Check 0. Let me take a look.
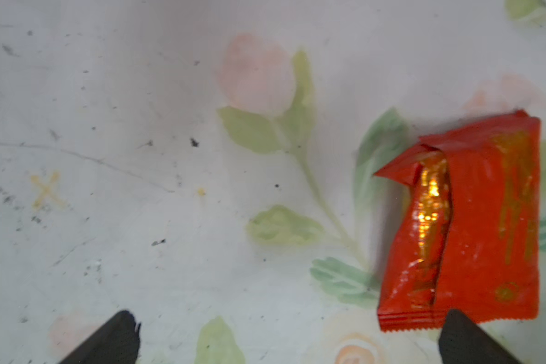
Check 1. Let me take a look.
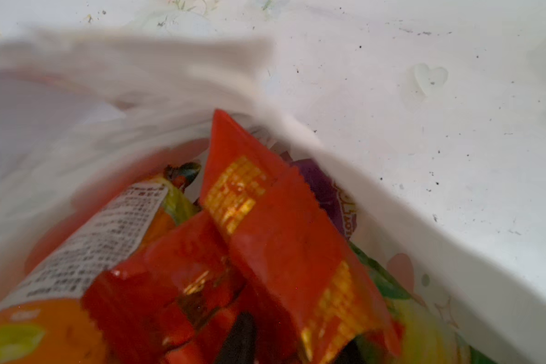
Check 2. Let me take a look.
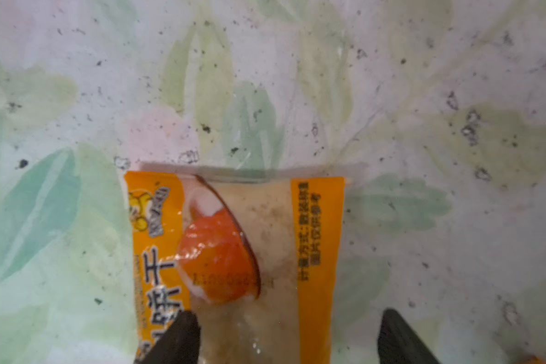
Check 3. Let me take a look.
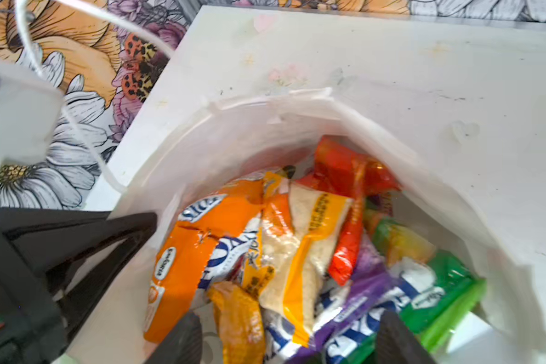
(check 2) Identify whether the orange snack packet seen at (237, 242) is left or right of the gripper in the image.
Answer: left
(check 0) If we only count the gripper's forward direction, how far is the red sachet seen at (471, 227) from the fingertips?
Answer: 4.9 cm.
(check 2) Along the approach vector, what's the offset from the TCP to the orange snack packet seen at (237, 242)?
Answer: Approx. 1.4 cm.
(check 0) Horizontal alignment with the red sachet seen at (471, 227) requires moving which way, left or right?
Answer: It's right for the red sachet seen at (471, 227).
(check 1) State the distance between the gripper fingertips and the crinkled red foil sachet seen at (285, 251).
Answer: 3.0 cm from the fingertips.
